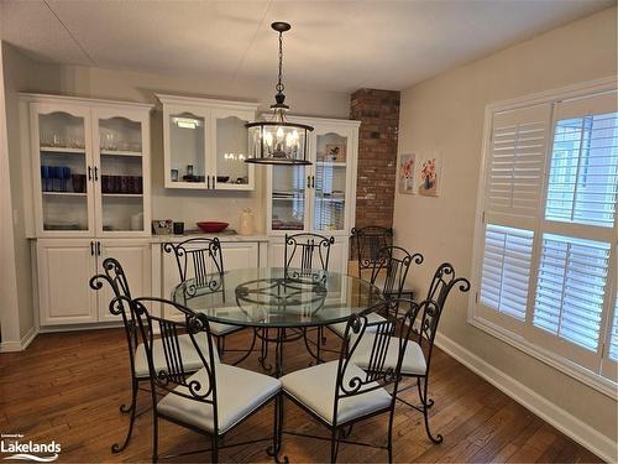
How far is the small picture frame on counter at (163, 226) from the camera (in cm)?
395.1
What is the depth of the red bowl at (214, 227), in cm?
401.2
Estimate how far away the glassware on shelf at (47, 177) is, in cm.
347.9
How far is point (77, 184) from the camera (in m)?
3.58
